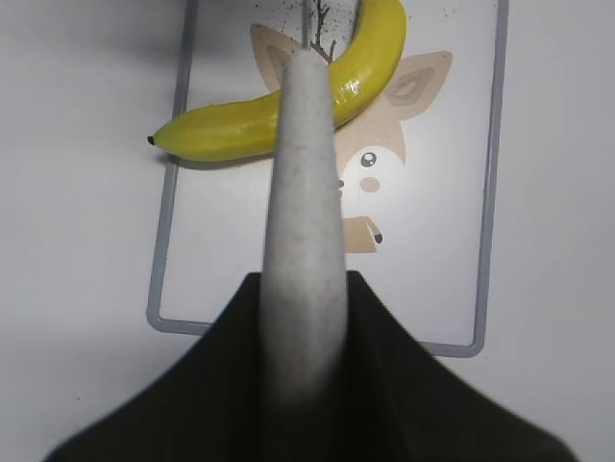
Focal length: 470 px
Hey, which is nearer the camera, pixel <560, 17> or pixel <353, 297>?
pixel <353, 297>
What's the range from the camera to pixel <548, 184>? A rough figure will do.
13 inches
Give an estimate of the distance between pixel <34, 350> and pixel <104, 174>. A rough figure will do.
5 inches
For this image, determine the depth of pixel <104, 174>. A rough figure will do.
12 inches
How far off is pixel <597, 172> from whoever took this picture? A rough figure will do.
13 inches
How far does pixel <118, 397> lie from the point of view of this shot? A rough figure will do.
12 inches
